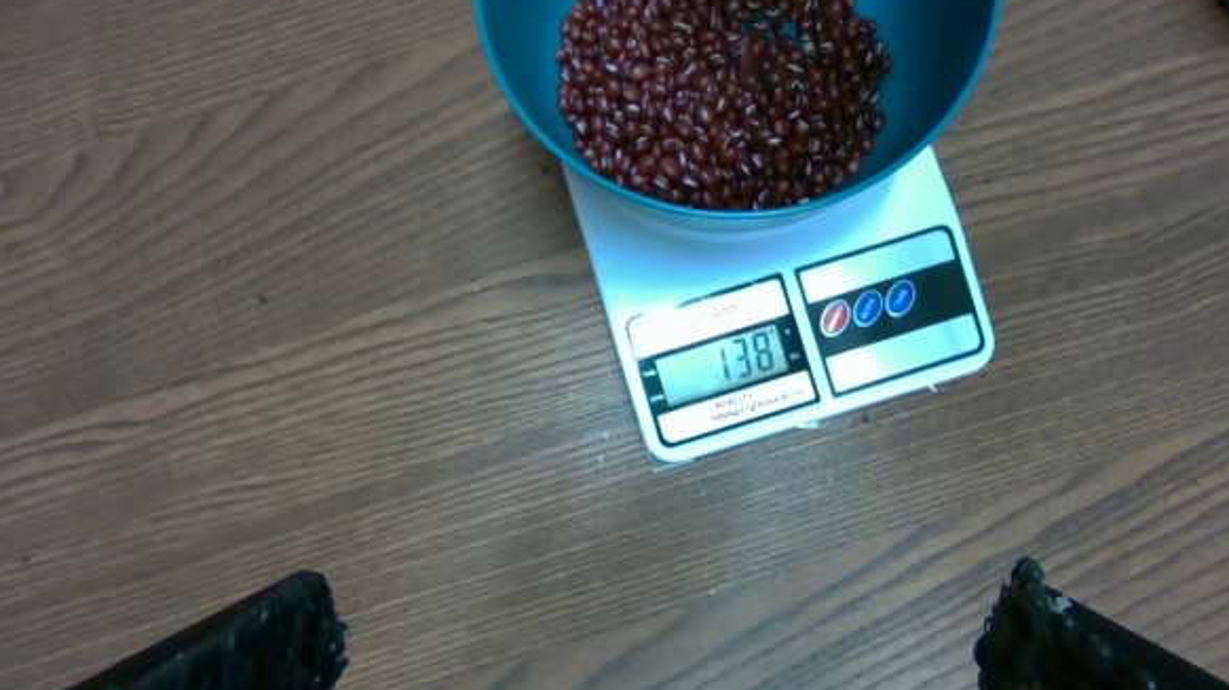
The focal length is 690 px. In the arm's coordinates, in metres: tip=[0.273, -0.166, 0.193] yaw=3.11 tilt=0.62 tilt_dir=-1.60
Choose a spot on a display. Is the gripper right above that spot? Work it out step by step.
Display: pixel (738, 359)
Where the gripper would land: (673, 525)
Error right in the picture ≈ 0.027 m
Error up in the picture ≈ 0.068 m
Picture right, in the arm's axes = (cos(yaw), sin(yaw)) = (cos(3.11), sin(3.11)) = (-1.000, 0.032)
Picture up, in the arm's axes = (-sin(yaw), cos(yaw)) = (-0.032, -1.000)
Move = error right * picture right + error up * picture up = 0.027 * (-1.000, 0.032) + 0.068 * (-0.032, -1.000) = (-0.029, -0.067) m
New position = tip + move = (0.273, -0.166) + (-0.029, -0.067) = (0.244, -0.233) m
Distance to move = sqrt((-0.029)^2 + (-0.067)^2) = 0.073 m
Lined up (within 0.02 m)? 0.073 >= 0.02, so no
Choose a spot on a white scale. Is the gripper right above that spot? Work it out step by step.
White scale: pixel (784, 323)
Where the gripper would land: (673, 525)
Error right in the picture ≈ 0.045 m
Error up in the picture ≈ 0.083 m
Picture right, in the arm's axes = (cos(yaw), sin(yaw)) = (cos(3.11), sin(3.11)) = (-1.000, 0.032)
Picture up, in the arm's axes = (-sin(yaw), cos(yaw)) = (-0.032, -1.000)
Move = error right * picture right + error up * picture up = 0.045 * (-1.000, 0.032) + 0.083 * (-0.032, -1.000) = (-0.048, -0.082) m
New position = tip + move = (0.273, -0.166) + (-0.048, -0.082) = (0.225, -0.248) m
Distance to move = sqrt((-0.048)^2 + (-0.082)^2) = 0.095 m
Lined up (within 0.02 m)? 0.095 >= 0.02, so no
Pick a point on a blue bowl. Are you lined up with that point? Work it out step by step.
Blue bowl: pixel (938, 22)
Where the gripper would land: (673, 525)
Error right in the picture ≈ 0.092 m
Error up in the picture ≈ 0.175 m
Picture right, in the arm's axes = (cos(yaw), sin(yaw)) = (cos(3.11), sin(3.11)) = (-1.000, 0.032)
Picture up, in the arm's axes = (-sin(yaw), cos(yaw)) = (-0.032, -1.000)
Move = error right * picture right + error up * picture up = 0.092 * (-1.000, 0.032) + 0.175 * (-0.032, -1.000) = (-0.098, -0.172) m
New position = tip + move = (0.273, -0.166) + (-0.098, -0.172) = (0.175, -0.338) m
Distance to move = sqrt((-0.098)^2 + (-0.172)^2) = 0.198 m
Lined up (within 0.02 m)? 0.198 >= 0.02, so no
